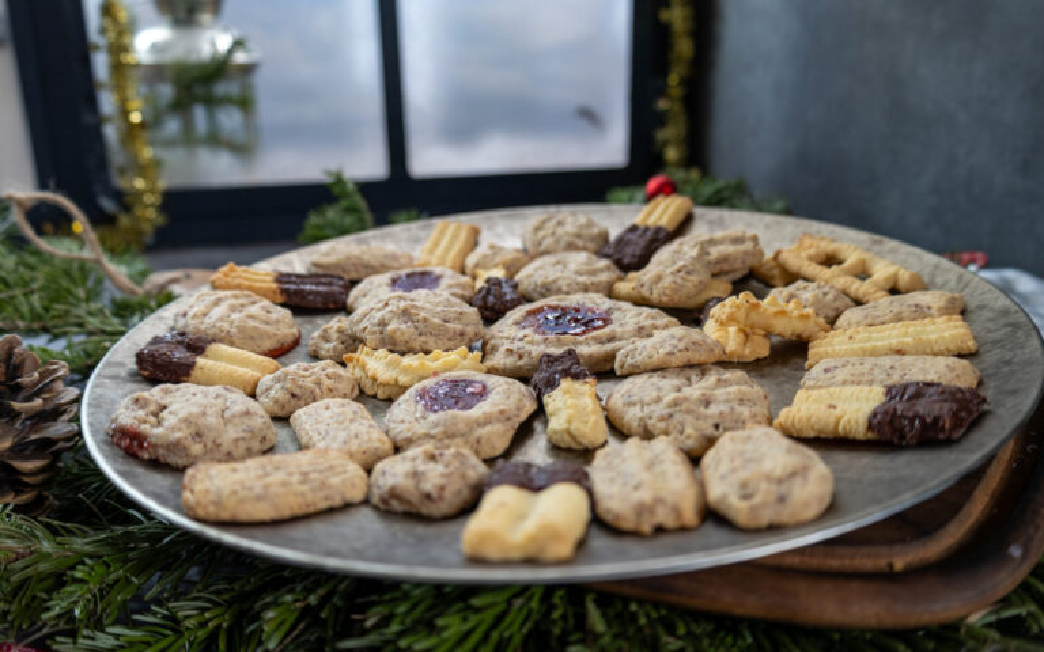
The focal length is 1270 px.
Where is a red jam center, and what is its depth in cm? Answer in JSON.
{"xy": [566, 319], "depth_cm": 46.8}
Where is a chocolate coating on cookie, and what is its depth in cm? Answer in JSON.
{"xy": [925, 413], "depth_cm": 36.7}
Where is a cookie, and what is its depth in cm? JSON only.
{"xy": [882, 413], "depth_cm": 37.2}
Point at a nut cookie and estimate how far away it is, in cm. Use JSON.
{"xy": [568, 332], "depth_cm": 45.7}
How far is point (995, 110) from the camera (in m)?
0.619
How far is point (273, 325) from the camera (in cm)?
47.3
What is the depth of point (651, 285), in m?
0.496
